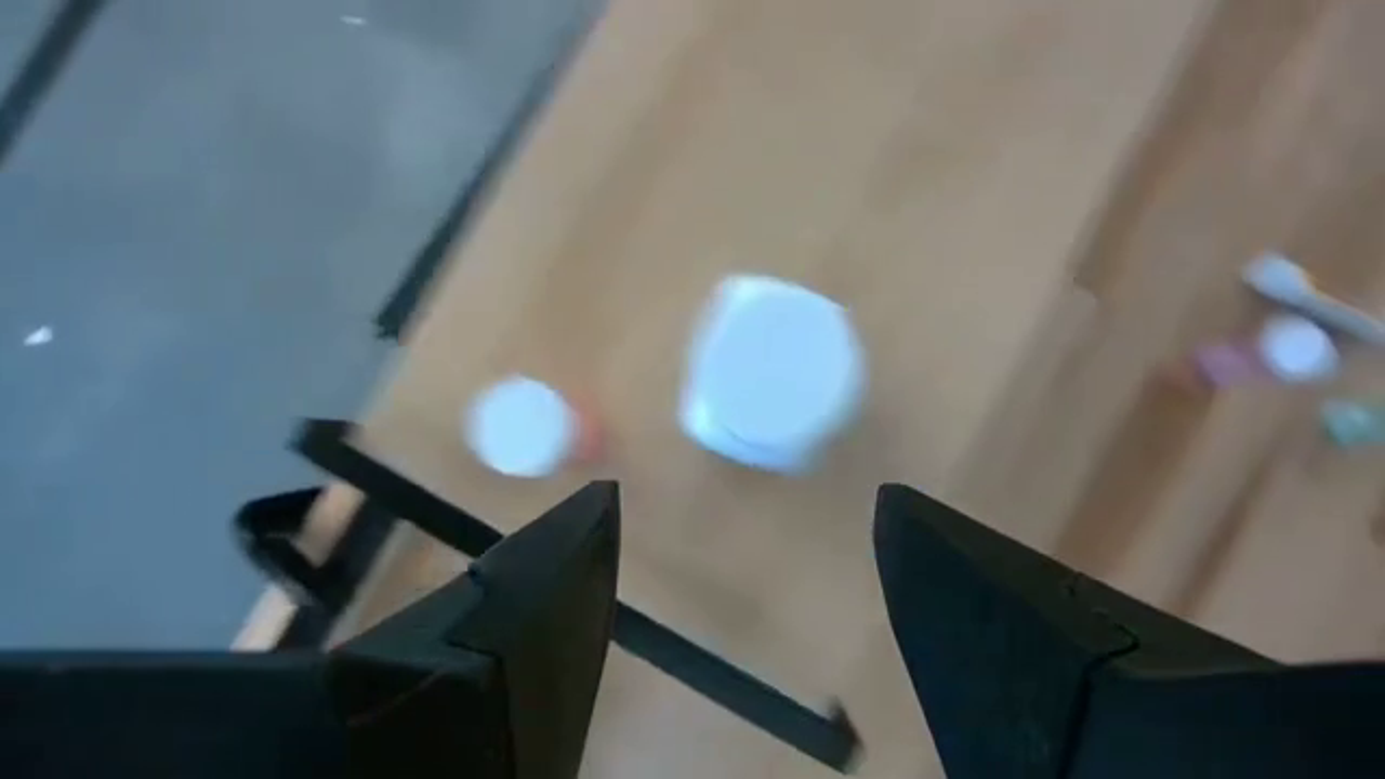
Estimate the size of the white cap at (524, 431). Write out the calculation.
Real size ≈ 2.8 cm
Opposite edges: (485, 392), (560, 467)
Size in pixels = √((560 − 485)² + (467 − 392)²) = 106 px
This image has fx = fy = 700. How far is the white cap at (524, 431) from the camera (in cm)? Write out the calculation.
Depth = focal length × real size / size in pixels = 700 × 2.8 / 106 = 18.5 cm
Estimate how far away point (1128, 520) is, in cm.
38.4
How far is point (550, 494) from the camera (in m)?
0.25
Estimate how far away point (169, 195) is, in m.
1.31
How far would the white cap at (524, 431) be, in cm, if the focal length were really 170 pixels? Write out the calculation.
Depth = focal length × real size / size in pixels = 170 × 2.8 / 106 = 4.5 cm
